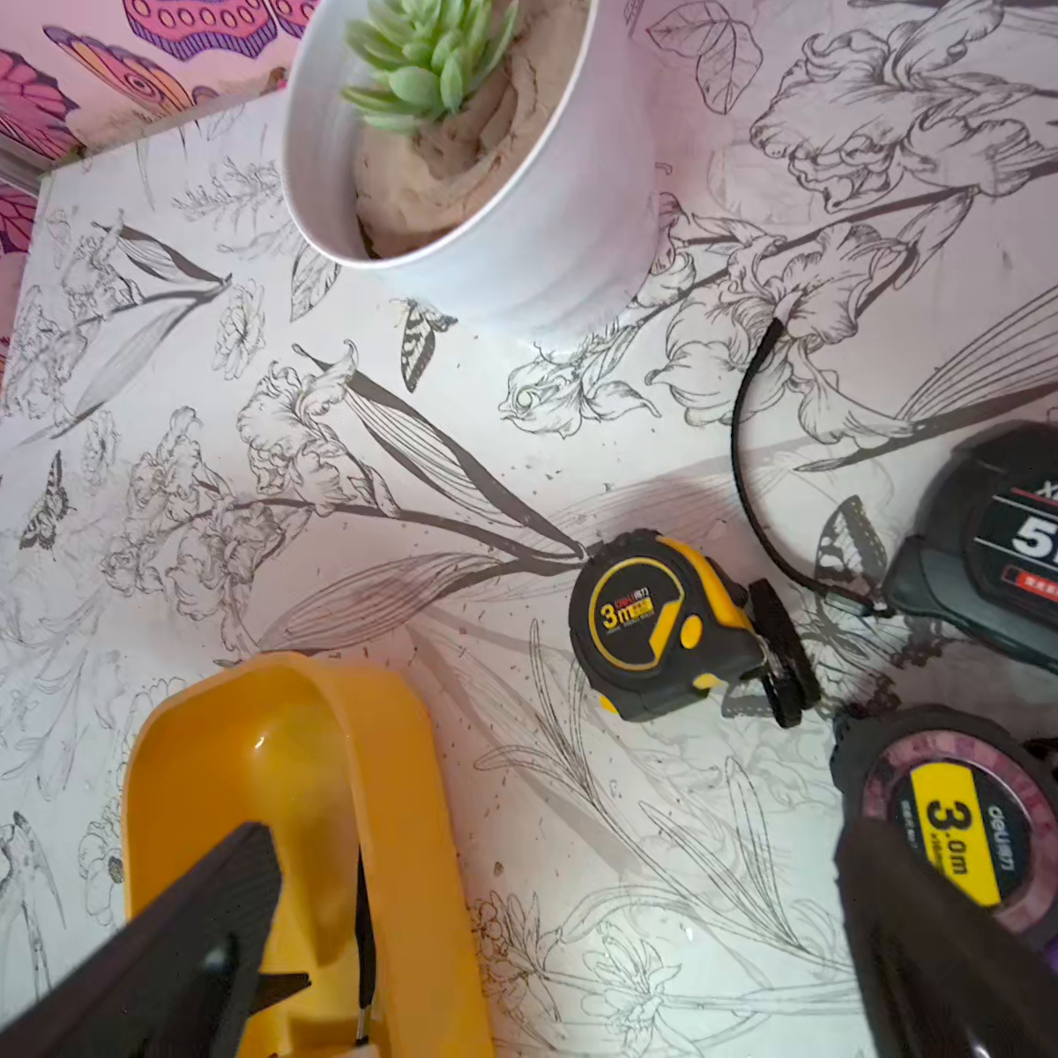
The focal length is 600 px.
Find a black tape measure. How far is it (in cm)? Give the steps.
Position in the image: (674, 633)
Opposite edges: (568, 622), (796, 631)
Size in pixels = sqrt((796 - 568)**2 + (631 - 622)**2) = 228 px
True size ~ 8.5 cm
Distance = focal length * true size / size in pixels = 600 * 8.5 / 228 = 22.4 cm
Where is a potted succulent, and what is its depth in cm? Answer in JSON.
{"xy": [468, 141], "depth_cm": 19.6}
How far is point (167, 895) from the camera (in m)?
0.078
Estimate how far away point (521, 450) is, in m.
0.292
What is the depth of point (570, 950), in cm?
25.0
